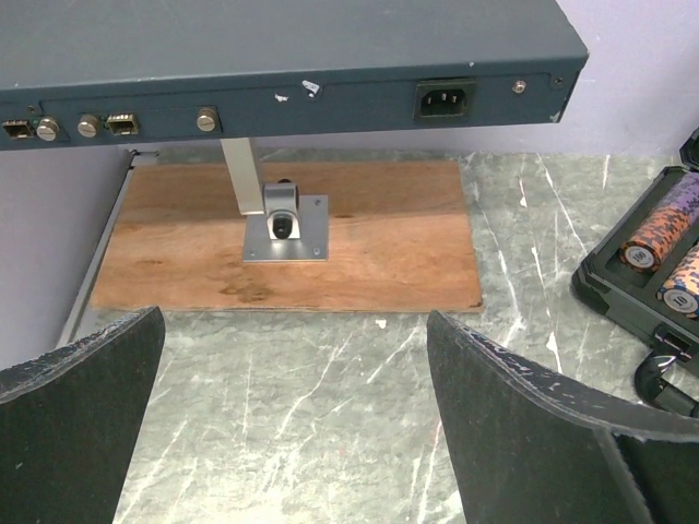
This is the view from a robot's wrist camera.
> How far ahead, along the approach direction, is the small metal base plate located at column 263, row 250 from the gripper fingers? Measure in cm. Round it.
28 centimeters
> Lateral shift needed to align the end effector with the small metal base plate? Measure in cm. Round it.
left by 5 centimeters
